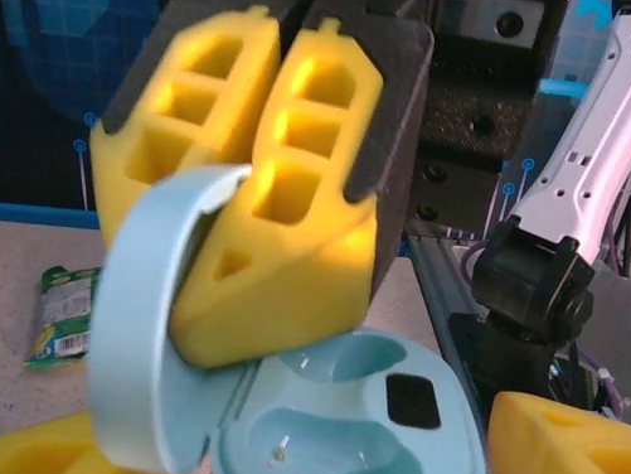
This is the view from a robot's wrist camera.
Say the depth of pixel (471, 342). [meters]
About 0.482 meters.
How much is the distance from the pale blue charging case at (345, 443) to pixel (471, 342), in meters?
About 0.451 meters.
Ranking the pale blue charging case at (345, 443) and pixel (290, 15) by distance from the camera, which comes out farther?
Pixel (290, 15).
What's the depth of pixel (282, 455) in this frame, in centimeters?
About 6.2 centimeters.
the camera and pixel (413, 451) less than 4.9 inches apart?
Yes.
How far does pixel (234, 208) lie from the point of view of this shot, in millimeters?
About 74 millimeters.
